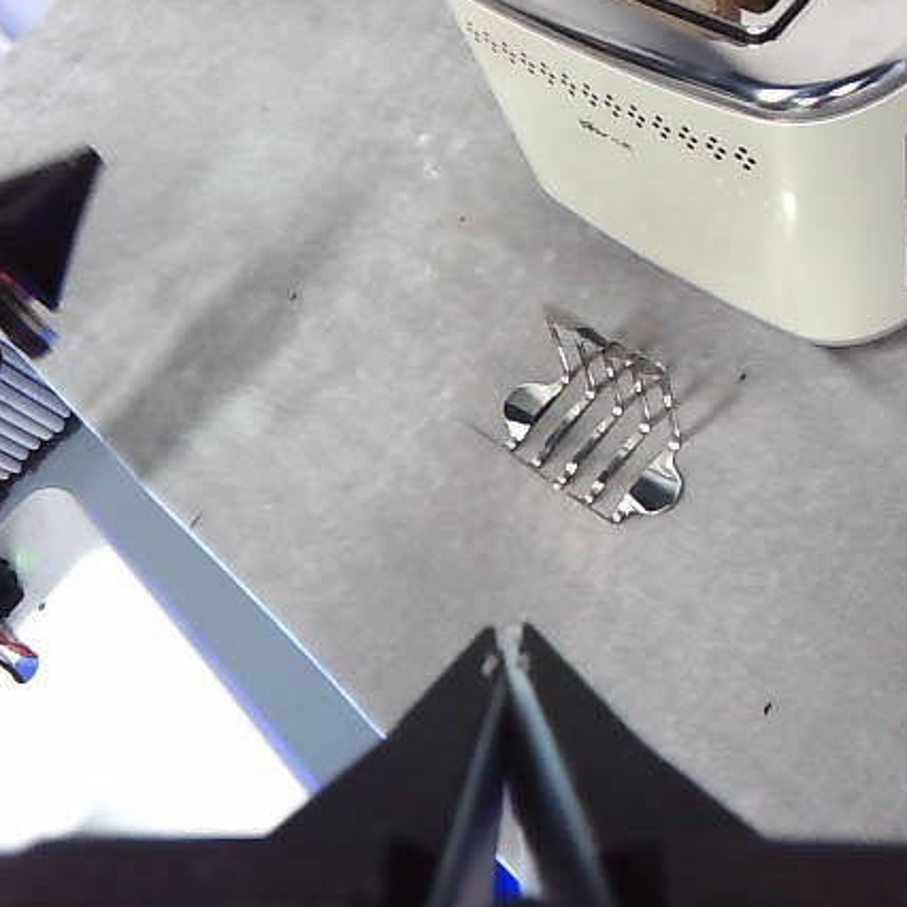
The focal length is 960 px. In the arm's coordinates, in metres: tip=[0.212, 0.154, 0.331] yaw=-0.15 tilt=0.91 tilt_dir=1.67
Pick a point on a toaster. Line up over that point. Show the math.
Toaster: at (812, 154)
Spot straight below the gripper: (739, 900)
Error right in the image ≈ 0.064 m
Error up in the image ≈ 0.225 m
Image right, in the arm's axes = (cos(yaw), sin(yaw)) = (cos(-0.15), sin(-0.15)) = (0.989, -0.149)
Image up, in the arm's axes = (-sin(yaw), cos(yaw)) = (0.149, 0.989)
Move = error right * image right + error up * image up = 0.064 * (0.989, -0.149) + 0.225 * (0.149, 0.989) = (0.097, 0.213) m
New position = tip + move = (0.212, 0.154) + (0.097, 0.213) = (0.309, 0.367) m
Length of the move = sqrt(0.097^2 + 0.213^2) = 0.234 m
Lined up already (within 0.02 m)? 0.234 >= 0.02, so no
